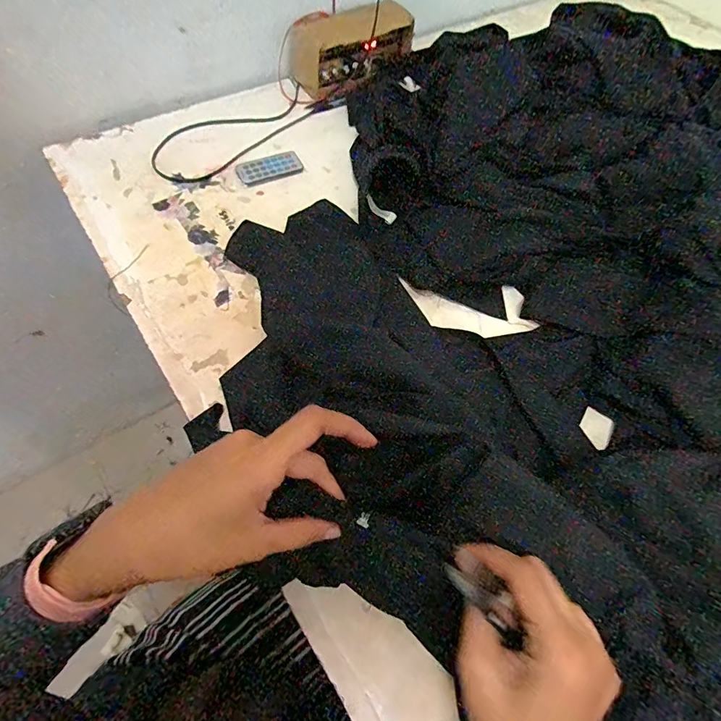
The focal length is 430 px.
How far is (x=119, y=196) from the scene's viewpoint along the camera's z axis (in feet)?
1.71

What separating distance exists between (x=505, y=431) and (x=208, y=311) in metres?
0.34

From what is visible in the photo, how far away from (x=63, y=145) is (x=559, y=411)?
0.69 metres

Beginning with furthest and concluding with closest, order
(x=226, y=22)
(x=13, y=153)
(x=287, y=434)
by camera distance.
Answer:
(x=226, y=22) > (x=13, y=153) > (x=287, y=434)

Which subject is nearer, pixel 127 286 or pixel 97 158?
pixel 127 286

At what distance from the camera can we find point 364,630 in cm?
33.8

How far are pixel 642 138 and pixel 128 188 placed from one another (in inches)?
25.27

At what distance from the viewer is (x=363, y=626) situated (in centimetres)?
33.8

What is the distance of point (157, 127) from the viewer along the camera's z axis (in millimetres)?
580

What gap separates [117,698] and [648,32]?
0.98 metres

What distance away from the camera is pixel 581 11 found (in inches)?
24.25

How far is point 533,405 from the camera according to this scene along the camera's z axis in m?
0.44

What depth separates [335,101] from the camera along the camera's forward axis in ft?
2.10

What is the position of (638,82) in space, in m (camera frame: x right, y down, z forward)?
(0.365, -0.366, 0.563)

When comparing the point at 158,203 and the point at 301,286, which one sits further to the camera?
the point at 158,203

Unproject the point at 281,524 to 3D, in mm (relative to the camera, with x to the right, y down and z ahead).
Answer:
(-47, 98, 256)

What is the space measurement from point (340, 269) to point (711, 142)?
19.27 inches

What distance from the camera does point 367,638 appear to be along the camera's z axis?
0.34 metres

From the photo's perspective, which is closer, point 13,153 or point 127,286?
point 127,286

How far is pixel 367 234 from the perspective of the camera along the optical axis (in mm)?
509

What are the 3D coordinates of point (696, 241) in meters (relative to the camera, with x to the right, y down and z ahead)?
(0.380, -0.134, 0.483)

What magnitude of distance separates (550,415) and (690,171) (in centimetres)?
36.0

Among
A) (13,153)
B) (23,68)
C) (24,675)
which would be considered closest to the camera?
(24,675)
